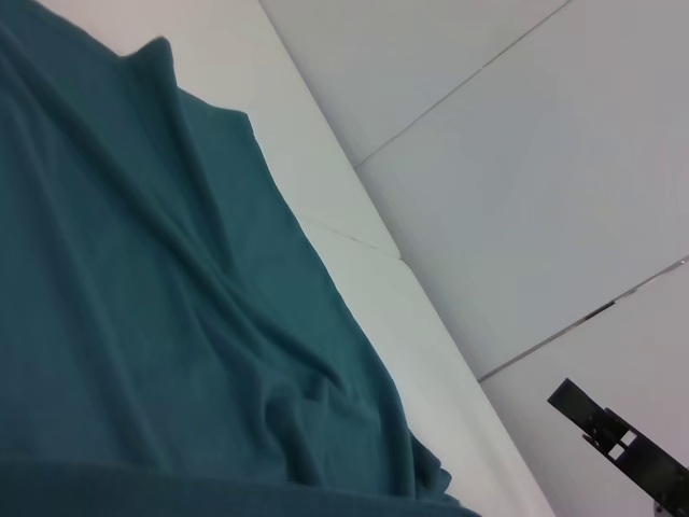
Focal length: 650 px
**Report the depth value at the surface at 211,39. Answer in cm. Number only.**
80.0

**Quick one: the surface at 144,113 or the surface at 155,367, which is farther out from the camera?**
surface at 144,113

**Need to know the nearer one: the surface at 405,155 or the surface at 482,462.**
surface at 482,462

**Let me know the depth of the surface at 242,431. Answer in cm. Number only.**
37.7

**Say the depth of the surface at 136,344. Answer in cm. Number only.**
34.6

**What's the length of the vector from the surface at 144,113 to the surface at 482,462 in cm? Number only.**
48.6

